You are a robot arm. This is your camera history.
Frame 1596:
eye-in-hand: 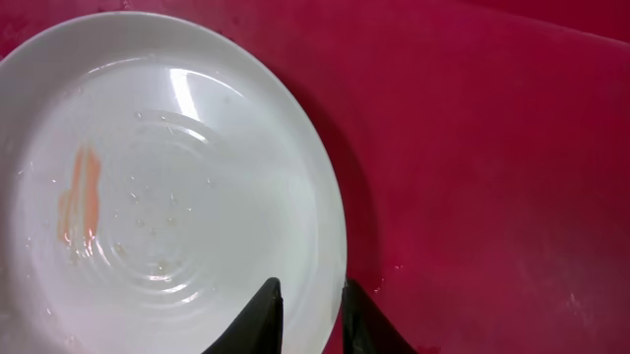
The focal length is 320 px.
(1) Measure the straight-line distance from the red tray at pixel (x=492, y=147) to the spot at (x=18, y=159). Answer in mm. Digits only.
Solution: 217
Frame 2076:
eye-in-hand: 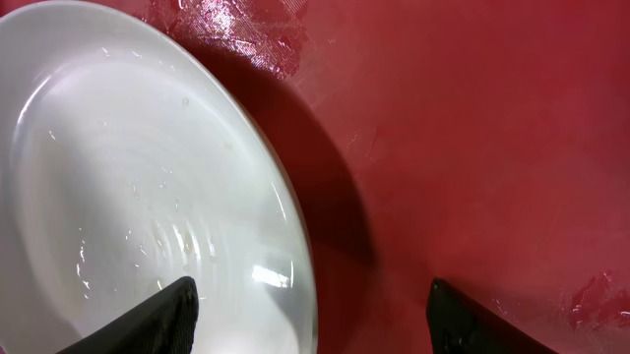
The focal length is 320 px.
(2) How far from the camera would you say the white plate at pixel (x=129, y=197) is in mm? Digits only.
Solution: 120
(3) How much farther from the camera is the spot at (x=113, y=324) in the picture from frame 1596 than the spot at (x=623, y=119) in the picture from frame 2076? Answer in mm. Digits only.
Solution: 73
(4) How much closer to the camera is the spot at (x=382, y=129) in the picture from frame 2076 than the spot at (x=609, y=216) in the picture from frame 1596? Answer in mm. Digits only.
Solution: 31
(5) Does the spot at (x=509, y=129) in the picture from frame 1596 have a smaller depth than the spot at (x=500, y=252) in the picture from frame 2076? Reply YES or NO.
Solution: NO
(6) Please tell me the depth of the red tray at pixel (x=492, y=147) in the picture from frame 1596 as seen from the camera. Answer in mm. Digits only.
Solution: 131
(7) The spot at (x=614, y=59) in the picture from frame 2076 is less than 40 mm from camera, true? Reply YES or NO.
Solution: NO
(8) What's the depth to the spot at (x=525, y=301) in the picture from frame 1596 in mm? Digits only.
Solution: 133
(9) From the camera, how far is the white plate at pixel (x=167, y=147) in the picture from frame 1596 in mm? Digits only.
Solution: 144
